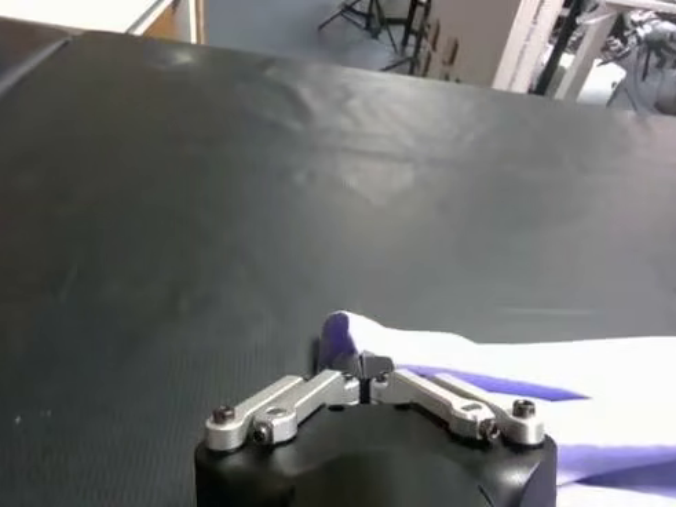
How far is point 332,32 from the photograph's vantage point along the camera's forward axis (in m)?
3.17

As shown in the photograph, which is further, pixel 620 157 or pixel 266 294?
pixel 620 157

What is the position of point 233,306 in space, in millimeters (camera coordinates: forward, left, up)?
(261, 60, -30)

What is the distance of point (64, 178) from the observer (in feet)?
1.05

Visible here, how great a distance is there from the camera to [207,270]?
27.7cm

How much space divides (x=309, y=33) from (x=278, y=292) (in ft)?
10.50

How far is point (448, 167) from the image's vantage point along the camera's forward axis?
0.41 metres

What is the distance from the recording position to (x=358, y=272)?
0.30 meters

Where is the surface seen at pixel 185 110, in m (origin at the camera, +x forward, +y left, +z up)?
(0.412, 0.139, 0.130)

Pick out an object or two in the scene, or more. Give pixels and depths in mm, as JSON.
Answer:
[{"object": "shirt", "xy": [562, 398], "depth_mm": 230}]

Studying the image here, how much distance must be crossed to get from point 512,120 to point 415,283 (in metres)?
0.30

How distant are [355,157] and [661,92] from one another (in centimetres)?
371.4

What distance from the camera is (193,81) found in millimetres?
455

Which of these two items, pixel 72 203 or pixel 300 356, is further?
pixel 72 203

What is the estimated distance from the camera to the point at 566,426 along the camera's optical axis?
22.3cm

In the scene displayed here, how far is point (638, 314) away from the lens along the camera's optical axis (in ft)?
1.00

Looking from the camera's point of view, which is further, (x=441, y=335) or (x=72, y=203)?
(x=72, y=203)

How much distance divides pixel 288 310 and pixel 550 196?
10.61 inches
